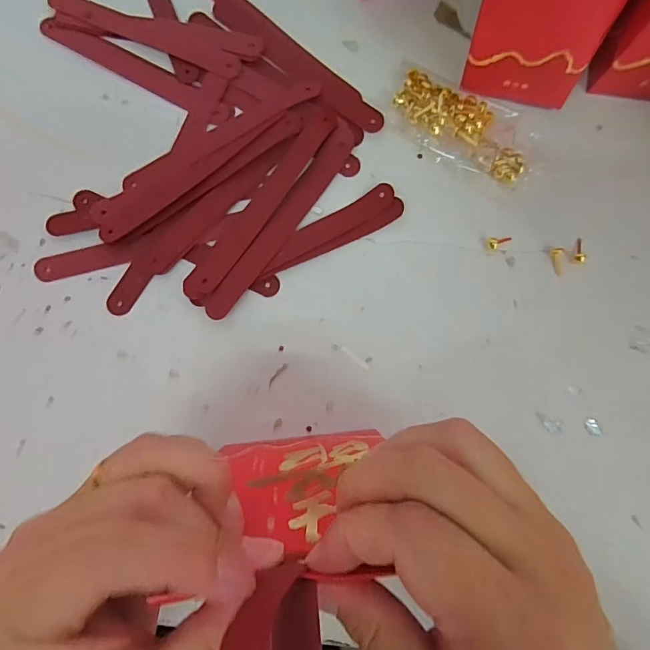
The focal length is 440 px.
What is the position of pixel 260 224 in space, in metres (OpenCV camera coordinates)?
(-0.037, -0.058, 0.254)

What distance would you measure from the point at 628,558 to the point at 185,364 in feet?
0.852

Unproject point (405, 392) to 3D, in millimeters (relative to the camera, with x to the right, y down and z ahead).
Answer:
(45, 38, 243)

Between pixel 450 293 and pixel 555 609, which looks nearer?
pixel 555 609

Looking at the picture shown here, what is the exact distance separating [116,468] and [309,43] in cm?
26.2

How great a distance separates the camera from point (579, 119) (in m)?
0.266

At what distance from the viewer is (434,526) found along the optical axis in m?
0.116

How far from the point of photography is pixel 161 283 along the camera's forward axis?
0.831 feet

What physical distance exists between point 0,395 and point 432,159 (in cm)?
28.1

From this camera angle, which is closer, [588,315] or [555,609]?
[555,609]

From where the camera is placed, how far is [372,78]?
0.877 feet

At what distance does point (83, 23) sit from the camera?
271 mm

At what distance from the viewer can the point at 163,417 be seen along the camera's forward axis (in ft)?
0.792

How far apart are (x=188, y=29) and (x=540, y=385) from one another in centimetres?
30.0

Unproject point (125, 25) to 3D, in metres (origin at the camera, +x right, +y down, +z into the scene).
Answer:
(-0.124, -0.186, 0.272)

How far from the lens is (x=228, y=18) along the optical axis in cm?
27.5

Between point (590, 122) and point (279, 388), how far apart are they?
246mm

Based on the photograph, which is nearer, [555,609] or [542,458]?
[555,609]

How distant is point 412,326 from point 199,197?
14.5cm

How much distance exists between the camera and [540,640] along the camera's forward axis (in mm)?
100

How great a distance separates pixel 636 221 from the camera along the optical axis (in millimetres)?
259
